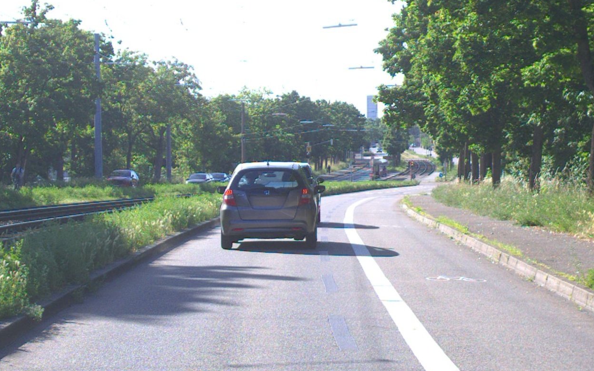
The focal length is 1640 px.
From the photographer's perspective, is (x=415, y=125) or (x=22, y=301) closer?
(x=22, y=301)

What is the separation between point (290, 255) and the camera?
25.8 m

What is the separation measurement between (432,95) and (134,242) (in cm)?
4731

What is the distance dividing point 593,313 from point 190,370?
6488mm

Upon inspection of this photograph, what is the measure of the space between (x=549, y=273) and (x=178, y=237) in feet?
29.0

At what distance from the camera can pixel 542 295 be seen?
1903 centimetres

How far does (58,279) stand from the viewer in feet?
54.8

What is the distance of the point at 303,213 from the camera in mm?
27448

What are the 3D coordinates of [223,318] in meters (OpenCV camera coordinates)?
(-0.70, 1.26, 15.50)

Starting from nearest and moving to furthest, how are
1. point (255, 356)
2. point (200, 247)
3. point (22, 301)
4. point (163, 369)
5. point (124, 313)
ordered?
point (163, 369)
point (255, 356)
point (22, 301)
point (124, 313)
point (200, 247)

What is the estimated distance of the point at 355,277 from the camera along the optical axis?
20.9 m

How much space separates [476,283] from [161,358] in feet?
29.3

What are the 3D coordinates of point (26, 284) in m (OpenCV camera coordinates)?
(-2.46, 0.90, 14.93)

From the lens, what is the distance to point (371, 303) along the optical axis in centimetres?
1725

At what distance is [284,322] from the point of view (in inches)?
596

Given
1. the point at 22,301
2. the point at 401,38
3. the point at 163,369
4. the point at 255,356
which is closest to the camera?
the point at 163,369

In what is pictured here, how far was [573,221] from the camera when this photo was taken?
32.8 meters

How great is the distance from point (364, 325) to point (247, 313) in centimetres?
156

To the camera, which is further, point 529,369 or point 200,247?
point 200,247

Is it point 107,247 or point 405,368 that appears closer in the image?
point 405,368

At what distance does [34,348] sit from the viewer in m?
13.1

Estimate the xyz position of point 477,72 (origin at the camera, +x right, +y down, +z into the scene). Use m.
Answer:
(5.54, -3.46, 50.25)

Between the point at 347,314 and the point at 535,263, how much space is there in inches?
309
